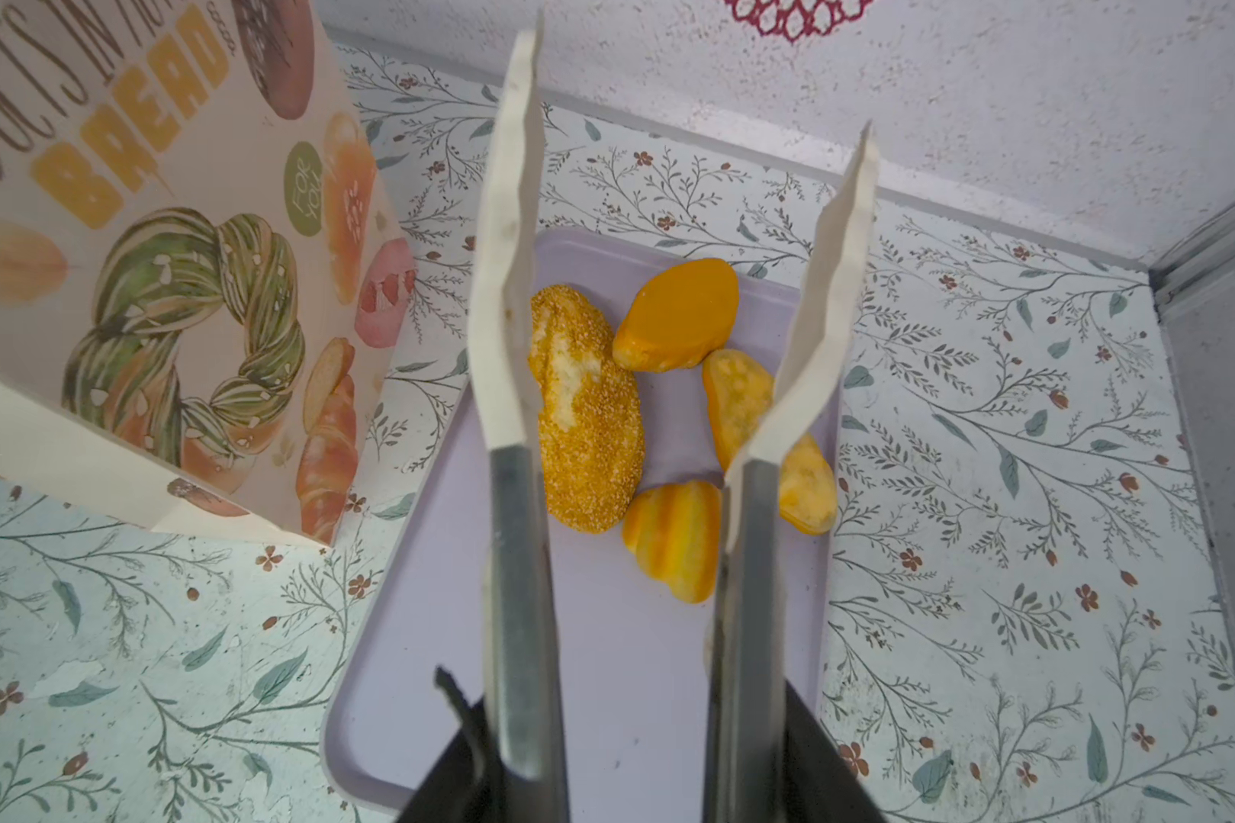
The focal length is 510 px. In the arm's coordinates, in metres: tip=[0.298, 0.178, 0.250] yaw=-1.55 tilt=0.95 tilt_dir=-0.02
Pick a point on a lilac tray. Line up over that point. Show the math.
Lilac tray: at (635, 678)
Going straight down, the gripper lands at: (614, 700)
Gap right in the picture ≈ 0.012 m
Gap up in the picture ≈ 0.011 m
Picture right, in the arm's axes = (cos(yaw), sin(yaw)) = (cos(-1.55), sin(-1.55)) = (0.021, -1.000)
Picture up, in the arm's axes = (-sin(yaw), cos(yaw)) = (1.000, 0.021)
Move = gap right × picture right + gap up × picture up = 0.012 × (0.021, -1.000) + 0.011 × (1.000, 0.021) = (0.011, -0.012) m
New position = tip + move = (0.298, 0.178) + (0.011, -0.012) = (0.309, 0.166) m
Distance to move = √(0.011² + (-0.012)²) = 0.016 m
Lined up already (within 0.02 m)? 0.016 < 0.02, so yes
